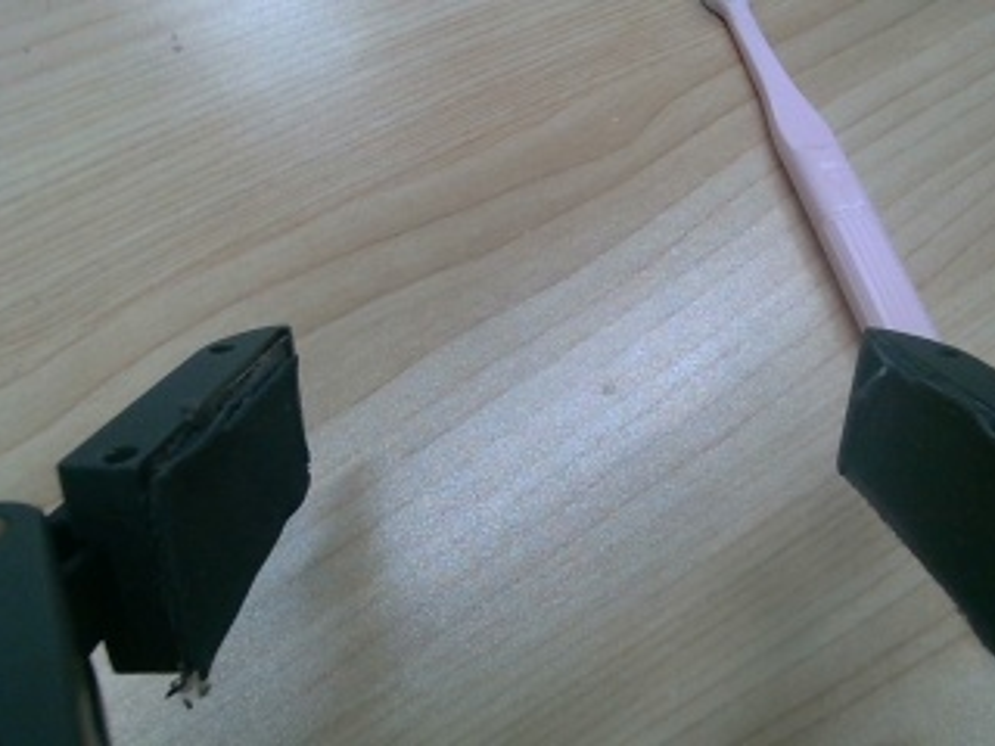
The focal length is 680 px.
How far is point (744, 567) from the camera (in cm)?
11.6
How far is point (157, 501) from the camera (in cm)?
6.4
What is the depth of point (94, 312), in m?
0.135
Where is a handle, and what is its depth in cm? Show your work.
Pixel: (834, 234)
Edges: (794, 183), (844, 158)
Apparent size = sqrt((844 - 794)^2 + (183 - 158)^2) = 56 px
Physical size ≈ 1.2 cm
Depth = focal length * physical size / apparent size = 680 * 1.2 / 56 = 14.6 cm
